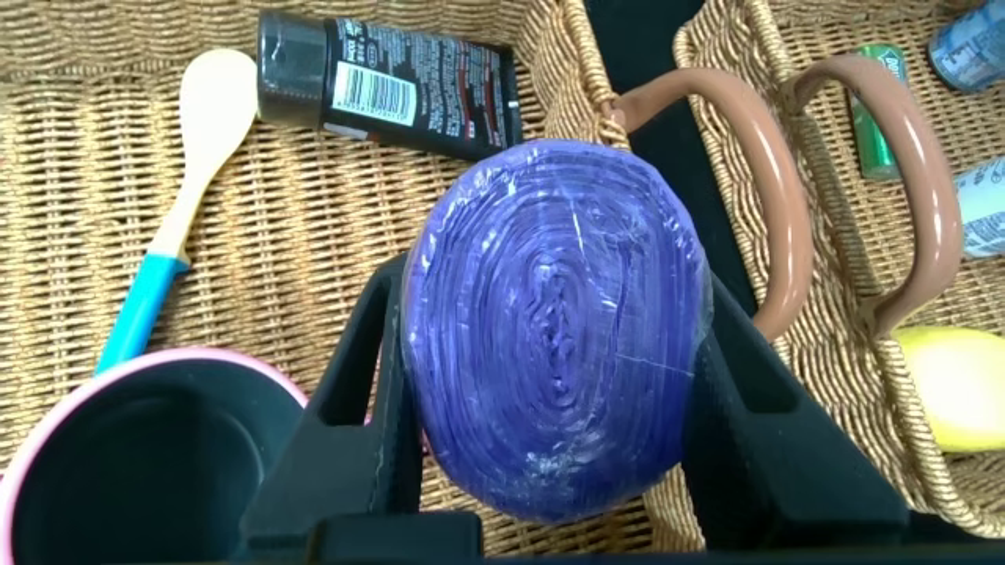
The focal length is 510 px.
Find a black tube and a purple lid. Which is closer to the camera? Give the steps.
Black tube: at (391, 82), depth: about 23.1 cm
Purple lid: at (550, 320), depth: about 8.4 cm
Comparison: 8.4 < 23.1
Closer: purple lid
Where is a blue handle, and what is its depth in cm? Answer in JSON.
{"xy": [143, 306], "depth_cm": 21.1}
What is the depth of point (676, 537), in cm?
21.3
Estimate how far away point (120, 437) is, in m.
0.196
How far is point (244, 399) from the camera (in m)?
0.196
